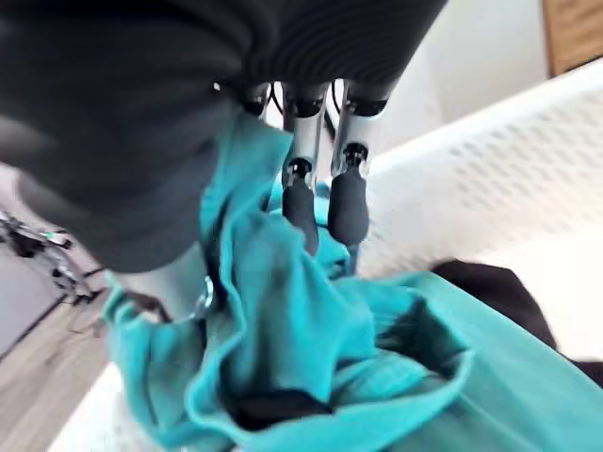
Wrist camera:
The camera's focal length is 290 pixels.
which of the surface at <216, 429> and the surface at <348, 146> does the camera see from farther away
The surface at <348, 146> is the farther one.
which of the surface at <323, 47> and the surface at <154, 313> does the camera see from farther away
The surface at <154, 313> is the farther one.
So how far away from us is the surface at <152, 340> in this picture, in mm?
I'd estimate 111 mm.
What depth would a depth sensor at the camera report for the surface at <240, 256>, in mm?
99 mm.
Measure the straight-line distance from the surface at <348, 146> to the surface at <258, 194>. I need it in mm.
Straight line: 54 mm.
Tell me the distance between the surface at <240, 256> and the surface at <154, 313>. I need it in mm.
My estimate is 30 mm.
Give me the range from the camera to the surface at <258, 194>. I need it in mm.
97 mm or so.
